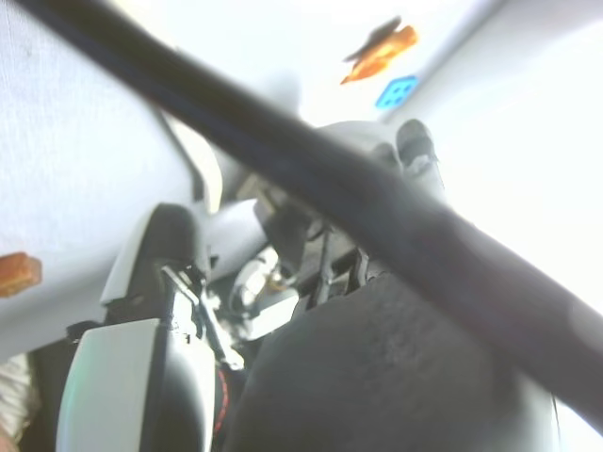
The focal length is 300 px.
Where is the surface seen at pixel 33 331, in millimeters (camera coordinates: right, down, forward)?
(-465, 159, 486)

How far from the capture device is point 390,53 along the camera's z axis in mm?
271

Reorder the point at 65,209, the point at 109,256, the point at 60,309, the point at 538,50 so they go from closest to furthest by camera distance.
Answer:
the point at 65,209
the point at 538,50
the point at 109,256
the point at 60,309

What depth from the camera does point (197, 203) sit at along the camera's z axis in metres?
0.393

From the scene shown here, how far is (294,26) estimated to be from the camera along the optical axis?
0.216 metres

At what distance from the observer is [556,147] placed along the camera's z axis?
0.388 metres

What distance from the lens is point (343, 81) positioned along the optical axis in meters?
0.287

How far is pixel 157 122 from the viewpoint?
23.6cm

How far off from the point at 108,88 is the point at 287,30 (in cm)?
12.5

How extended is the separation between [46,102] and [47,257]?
0.216 m

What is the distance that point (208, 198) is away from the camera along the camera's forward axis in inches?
14.04

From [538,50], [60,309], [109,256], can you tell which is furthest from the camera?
[60,309]

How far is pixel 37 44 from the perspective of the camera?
145 mm

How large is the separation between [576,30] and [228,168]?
40.3 centimetres

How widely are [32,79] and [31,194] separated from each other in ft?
0.360

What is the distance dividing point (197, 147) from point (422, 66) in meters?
0.280

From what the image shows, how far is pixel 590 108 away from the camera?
0.346 metres

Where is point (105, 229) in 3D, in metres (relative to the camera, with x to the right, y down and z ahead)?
(-0.232, -0.006, 0.330)

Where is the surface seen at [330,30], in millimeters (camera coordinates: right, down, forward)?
(9, -159, 238)

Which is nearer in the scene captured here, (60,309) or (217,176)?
(217,176)

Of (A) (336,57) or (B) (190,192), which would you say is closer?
(A) (336,57)

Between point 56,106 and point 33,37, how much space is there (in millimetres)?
47

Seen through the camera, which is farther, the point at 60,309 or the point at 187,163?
the point at 60,309
